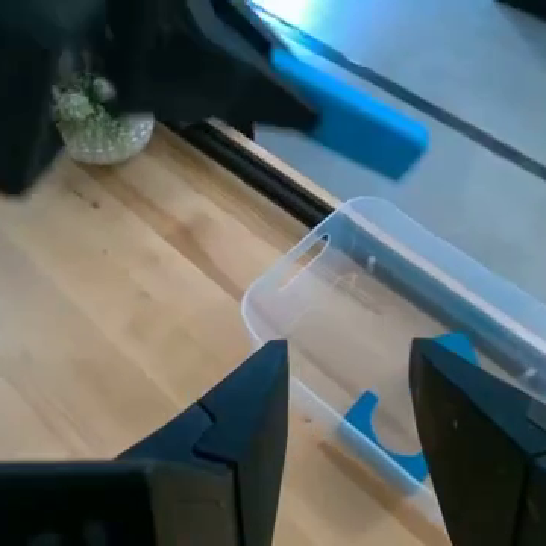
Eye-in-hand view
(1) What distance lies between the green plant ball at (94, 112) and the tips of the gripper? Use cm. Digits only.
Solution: 35.8
